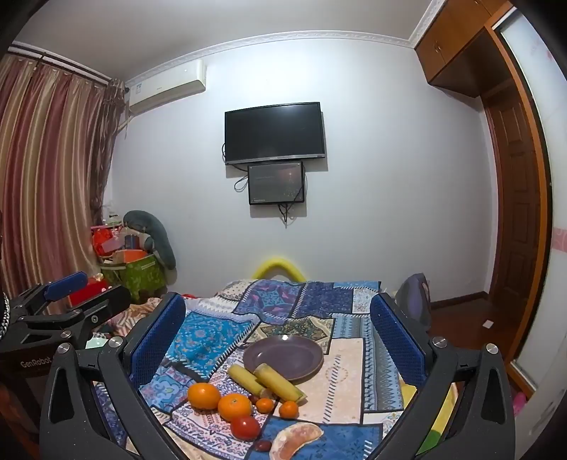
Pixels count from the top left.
Estimate the camera's range to point (110, 188). Use meters.
1.74 m
How much farther off is point (196, 238) than point (281, 141)? Use meters.
0.25 m
Distance from camera to point (259, 403): does it exceed 0.1 m? Write 1 for yes and 0 for no.
1
How far does the camera sit from point (168, 163)? Use meters.
1.66 m
How much distance separates the camera from point (413, 182)? Use meters.
1.42 m
